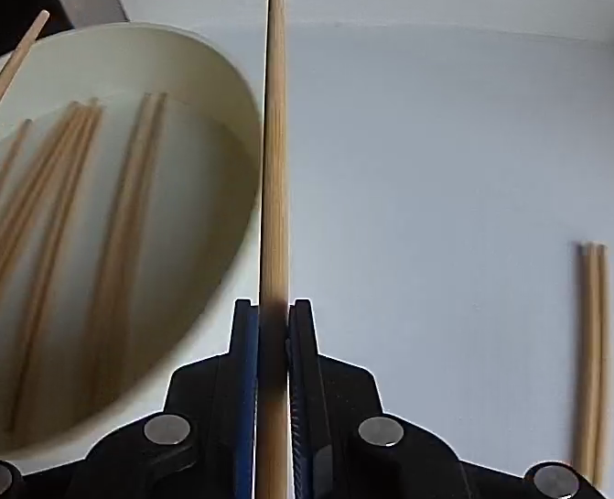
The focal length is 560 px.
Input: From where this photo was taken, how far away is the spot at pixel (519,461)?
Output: 24.1 cm
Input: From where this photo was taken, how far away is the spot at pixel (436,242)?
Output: 31.1 cm
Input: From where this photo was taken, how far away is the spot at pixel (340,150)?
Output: 35.6 cm
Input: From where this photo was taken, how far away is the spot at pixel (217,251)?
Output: 29.9 cm
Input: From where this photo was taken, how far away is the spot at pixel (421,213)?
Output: 32.2 cm
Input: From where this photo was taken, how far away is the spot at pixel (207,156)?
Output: 33.5 cm
